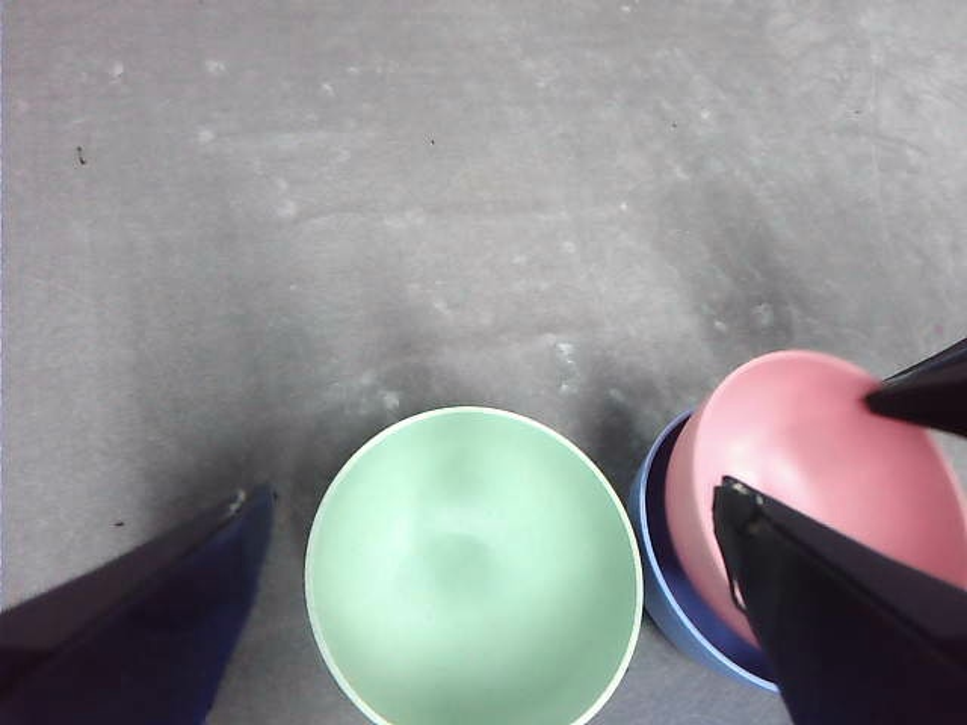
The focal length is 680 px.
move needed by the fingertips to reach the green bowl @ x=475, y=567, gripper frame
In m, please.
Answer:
left: 0.011 / down: 0.160 / forward: 0.193
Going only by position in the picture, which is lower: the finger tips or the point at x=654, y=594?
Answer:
the point at x=654, y=594
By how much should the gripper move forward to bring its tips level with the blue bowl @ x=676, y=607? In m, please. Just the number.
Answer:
0.143
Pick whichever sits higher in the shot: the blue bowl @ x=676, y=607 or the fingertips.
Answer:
the fingertips
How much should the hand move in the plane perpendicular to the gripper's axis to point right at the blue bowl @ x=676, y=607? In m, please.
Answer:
right: 0.083 / down: 0.145
